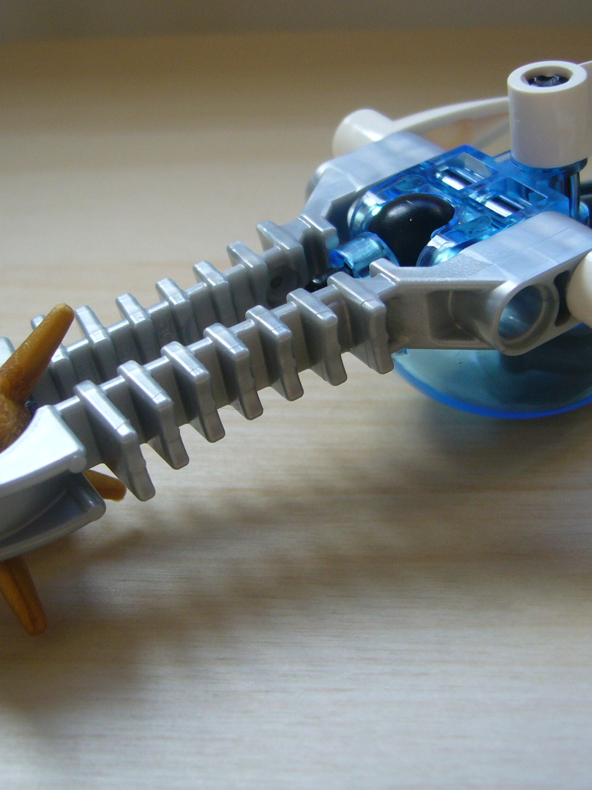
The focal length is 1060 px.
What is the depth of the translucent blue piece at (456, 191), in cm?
10.8
